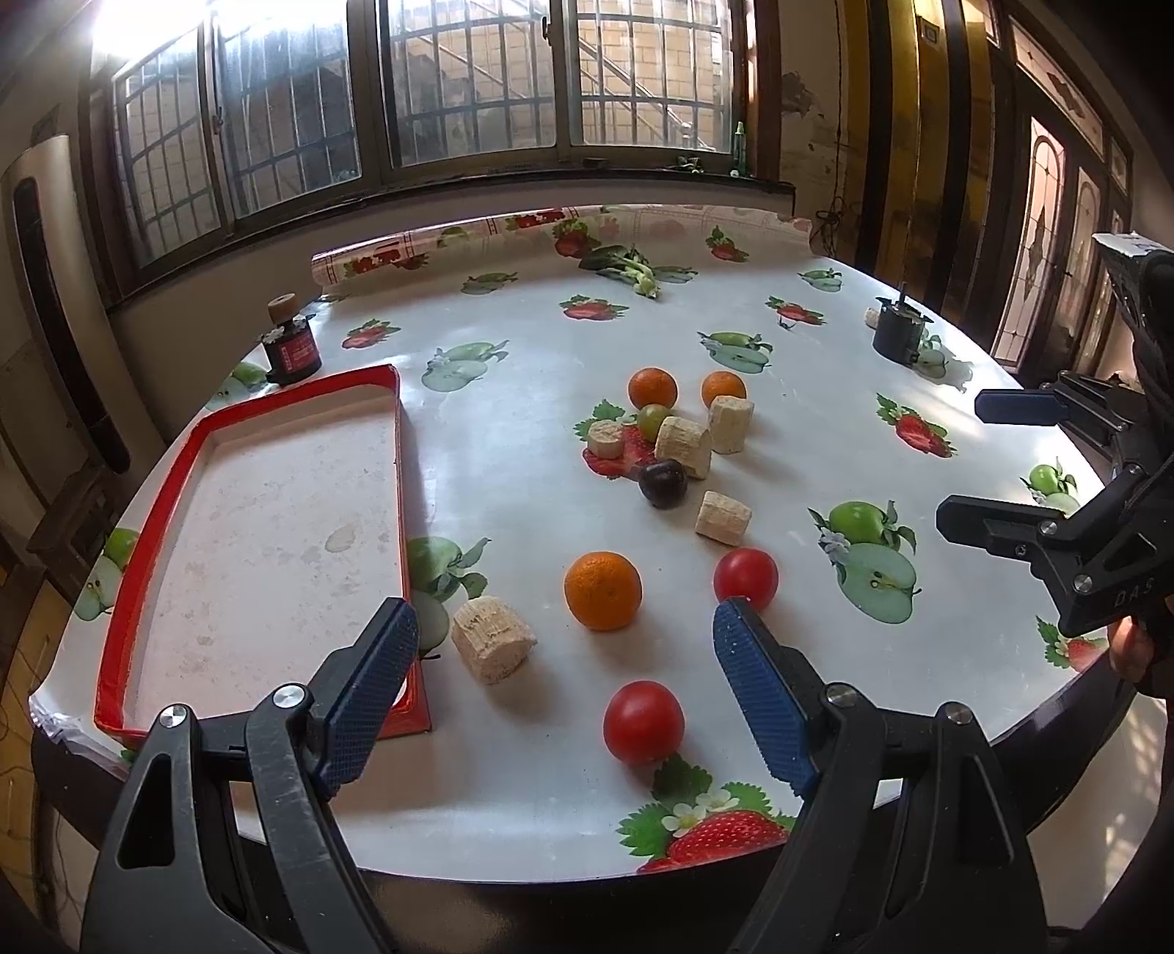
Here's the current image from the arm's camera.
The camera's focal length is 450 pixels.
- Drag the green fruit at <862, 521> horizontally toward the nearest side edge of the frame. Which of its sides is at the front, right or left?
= right
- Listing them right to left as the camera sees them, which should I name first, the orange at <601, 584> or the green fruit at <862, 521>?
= the green fruit
